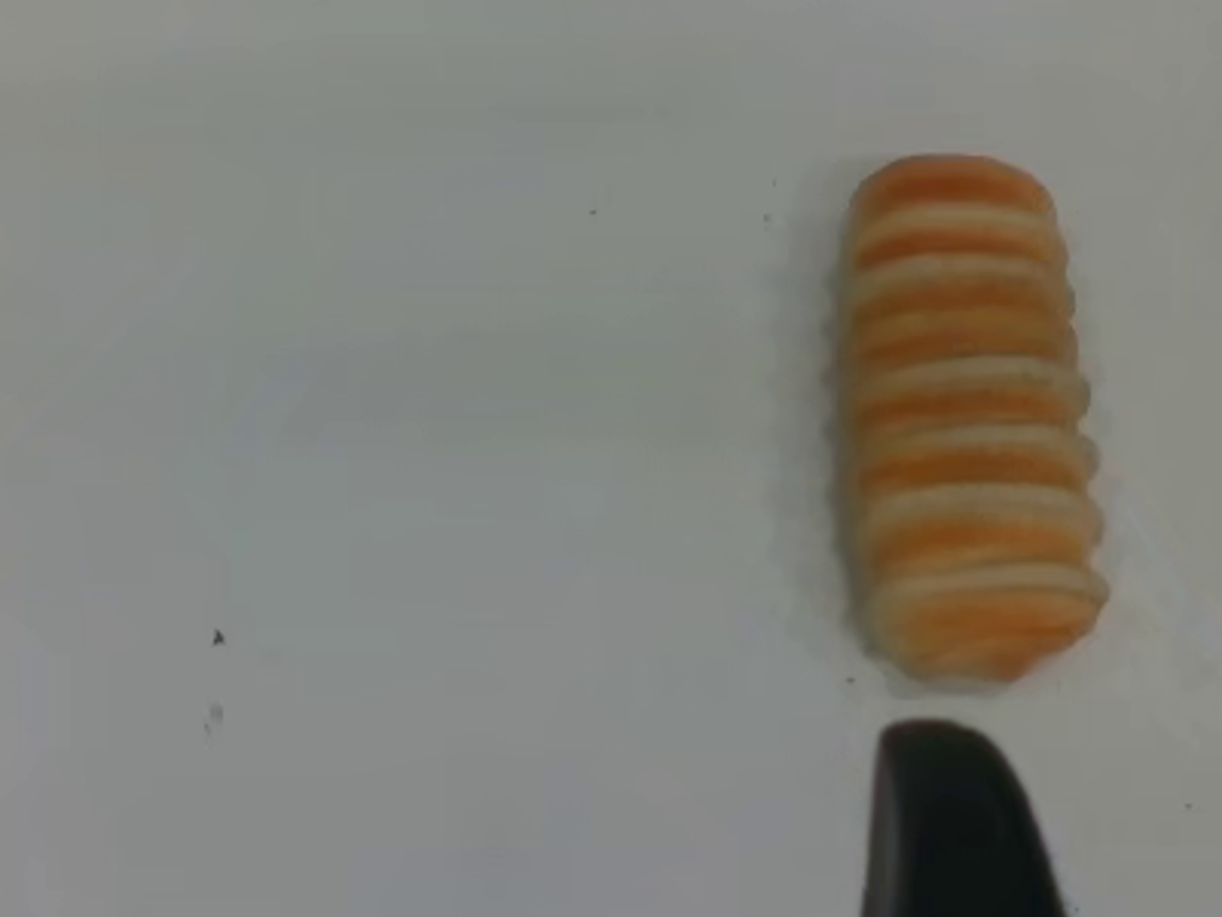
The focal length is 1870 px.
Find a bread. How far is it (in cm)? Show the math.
Location: (966, 423)
Edges: (938, 157), (984, 684)
Size in the image = √((984 − 938)² + (684 − 157)²) = 529 px
Real size ≈ 14.4 cm
Depth = focal length × real size ÷ size in the image = 1870 × 14.4 ÷ 529 = 50.9 cm
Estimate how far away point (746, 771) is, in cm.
47.9
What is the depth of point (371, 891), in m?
0.467
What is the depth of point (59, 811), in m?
0.475
